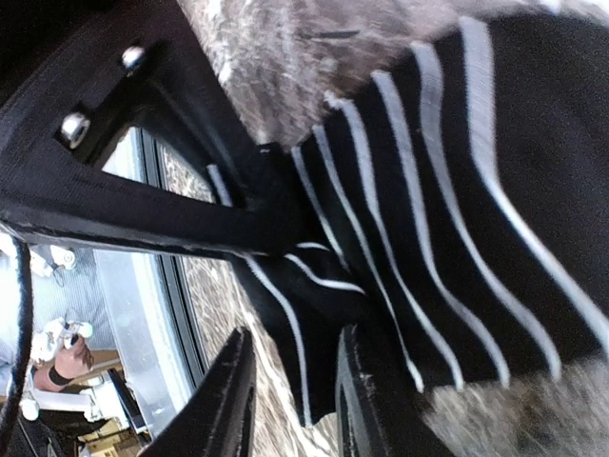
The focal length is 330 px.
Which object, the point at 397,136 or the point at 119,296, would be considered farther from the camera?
the point at 119,296

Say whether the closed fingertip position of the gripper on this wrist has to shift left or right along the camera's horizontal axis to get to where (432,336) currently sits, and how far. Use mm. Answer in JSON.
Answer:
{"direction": "right", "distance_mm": 33}

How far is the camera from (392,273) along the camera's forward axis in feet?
0.27

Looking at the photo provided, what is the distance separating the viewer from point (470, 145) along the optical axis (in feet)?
0.20

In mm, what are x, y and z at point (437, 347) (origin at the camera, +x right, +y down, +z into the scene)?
(36, 30, 73)

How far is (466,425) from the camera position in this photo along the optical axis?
67mm

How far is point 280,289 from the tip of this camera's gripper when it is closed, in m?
0.02

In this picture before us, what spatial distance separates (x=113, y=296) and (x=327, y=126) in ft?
1.54

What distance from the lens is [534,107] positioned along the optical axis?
48 mm

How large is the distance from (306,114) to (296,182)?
0.070ft

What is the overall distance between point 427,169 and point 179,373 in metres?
0.24

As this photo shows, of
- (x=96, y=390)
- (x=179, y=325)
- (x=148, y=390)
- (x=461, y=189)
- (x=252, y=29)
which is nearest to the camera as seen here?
(x=461, y=189)

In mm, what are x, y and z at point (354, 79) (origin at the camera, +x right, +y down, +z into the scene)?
(16, -40, 79)

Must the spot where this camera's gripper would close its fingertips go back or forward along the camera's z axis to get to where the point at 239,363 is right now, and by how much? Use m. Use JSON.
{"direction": "back", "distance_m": 0.018}

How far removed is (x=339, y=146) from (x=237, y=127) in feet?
0.09

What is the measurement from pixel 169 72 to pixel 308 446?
14.9 centimetres

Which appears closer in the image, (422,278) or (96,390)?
(422,278)

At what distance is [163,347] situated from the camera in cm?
25.6

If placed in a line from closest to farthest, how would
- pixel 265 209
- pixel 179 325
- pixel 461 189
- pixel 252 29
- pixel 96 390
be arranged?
pixel 461 189 < pixel 265 209 < pixel 252 29 < pixel 179 325 < pixel 96 390

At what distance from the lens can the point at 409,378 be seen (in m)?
0.08

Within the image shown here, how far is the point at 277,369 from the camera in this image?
130mm

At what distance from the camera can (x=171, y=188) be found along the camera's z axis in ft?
0.61

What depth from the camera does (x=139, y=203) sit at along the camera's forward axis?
0.06m

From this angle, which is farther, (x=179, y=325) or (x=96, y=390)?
(x=96, y=390)

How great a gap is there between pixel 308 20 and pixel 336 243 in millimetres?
69

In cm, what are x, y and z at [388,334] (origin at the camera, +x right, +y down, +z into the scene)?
(2.6, 2.9, 8.4)

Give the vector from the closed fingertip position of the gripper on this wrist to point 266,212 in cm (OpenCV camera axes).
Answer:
(-0.8, -3.4, 0.5)
